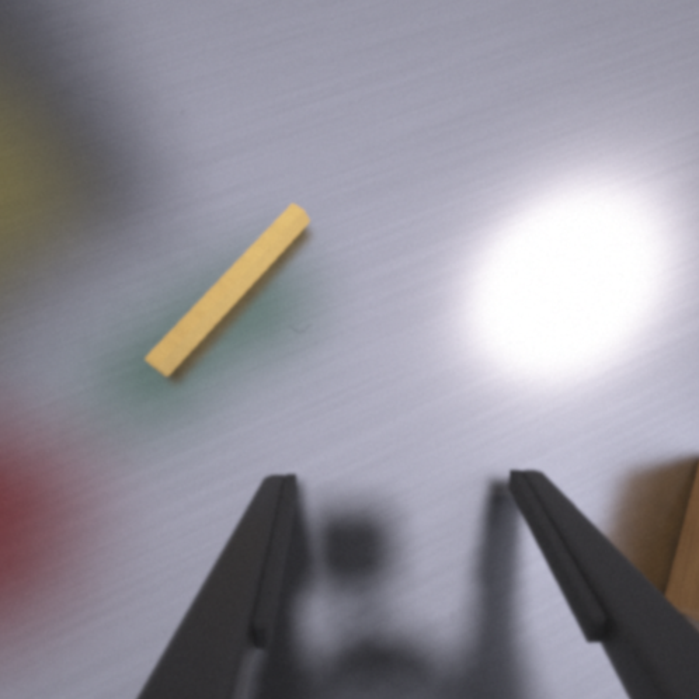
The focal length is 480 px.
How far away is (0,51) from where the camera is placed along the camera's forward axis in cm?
16.5

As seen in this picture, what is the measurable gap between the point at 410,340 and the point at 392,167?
57mm

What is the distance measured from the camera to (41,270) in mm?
134

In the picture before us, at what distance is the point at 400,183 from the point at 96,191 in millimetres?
91

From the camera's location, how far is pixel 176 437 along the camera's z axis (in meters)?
0.12

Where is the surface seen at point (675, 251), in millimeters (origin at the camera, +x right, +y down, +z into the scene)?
(93, -28, 135)

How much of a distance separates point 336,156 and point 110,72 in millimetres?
85

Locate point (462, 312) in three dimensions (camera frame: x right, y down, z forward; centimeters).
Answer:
(3.1, -1.0, 12.8)

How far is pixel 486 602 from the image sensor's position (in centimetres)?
10.3

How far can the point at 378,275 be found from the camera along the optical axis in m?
0.13

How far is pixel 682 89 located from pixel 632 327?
94mm

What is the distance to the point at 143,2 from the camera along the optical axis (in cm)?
17.5

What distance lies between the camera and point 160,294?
0.13 metres

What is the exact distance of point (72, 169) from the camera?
0.15 m

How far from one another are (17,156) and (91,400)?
87 mm

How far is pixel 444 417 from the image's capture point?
0.12 m

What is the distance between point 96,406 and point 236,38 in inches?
5.28

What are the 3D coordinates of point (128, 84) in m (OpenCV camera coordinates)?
(-0.073, -0.088, 0.159)
